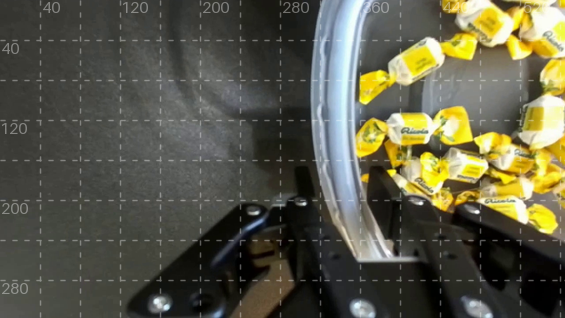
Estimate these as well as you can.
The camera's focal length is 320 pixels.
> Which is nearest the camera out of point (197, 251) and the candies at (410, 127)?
The nearer one is point (197, 251).
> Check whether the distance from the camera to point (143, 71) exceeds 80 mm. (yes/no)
Yes
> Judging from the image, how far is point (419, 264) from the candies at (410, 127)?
The distance is about 101 mm.
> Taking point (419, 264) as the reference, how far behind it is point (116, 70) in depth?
That's about 78 mm.
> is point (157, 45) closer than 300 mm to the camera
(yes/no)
Yes
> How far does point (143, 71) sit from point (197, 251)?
Looks like 117 mm.
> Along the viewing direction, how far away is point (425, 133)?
Roughly 178 mm.
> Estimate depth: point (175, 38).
I'd say 168 mm.
